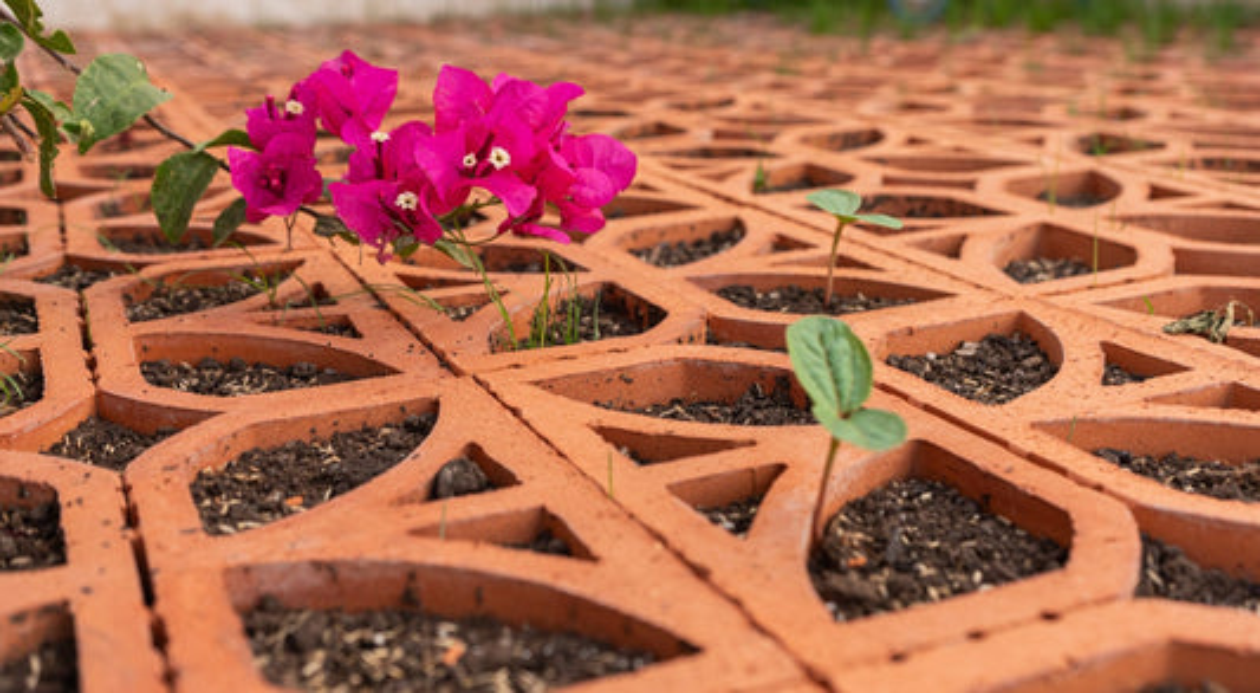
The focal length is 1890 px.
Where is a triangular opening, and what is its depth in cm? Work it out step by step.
Pixel: (514, 533)
Edges: (417, 528), (594, 554)
Size in pixels = √((594 − 417)² + (554 − 528)²) = 179 px
Physical size ≈ 4.5 cm
Depth = focal length × physical size / size in pixels = 1890 × 4.5 / 179 = 47.5 cm
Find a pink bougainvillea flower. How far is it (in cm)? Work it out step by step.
Pixel: (492, 135)
Edges: (431, 178), (570, 83)
Size in pixels = √((570 − 431)² + (178 − 83)²) = 168 px
Physical size ≈ 5.0 cm
Depth = focal length × physical size / size in pixels = 1890 × 5.0 / 168 = 56.2 cm
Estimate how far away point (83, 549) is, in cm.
45.7
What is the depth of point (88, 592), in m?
0.44
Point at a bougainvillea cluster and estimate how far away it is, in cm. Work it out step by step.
Pixel: (431, 157)
Edges: (228, 152), (634, 171)
Size in pixels = √((634 − 228)² + (171 − 152)²) = 406 px
Physical size ≈ 12.4 cm
Depth = focal length × physical size / size in pixels = 1890 × 12.4 / 406 = 57.7 cm
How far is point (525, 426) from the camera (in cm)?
53.0
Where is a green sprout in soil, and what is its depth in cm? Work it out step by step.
Pixel: (840, 386)
Edges: (809, 318), (866, 448)
Size in pixels = √((866 − 809)² + (448 − 318)²) = 142 px
Physical size ≈ 3.4 cm
Depth = focal length × physical size / size in pixels = 1890 × 3.4 / 142 = 45.3 cm
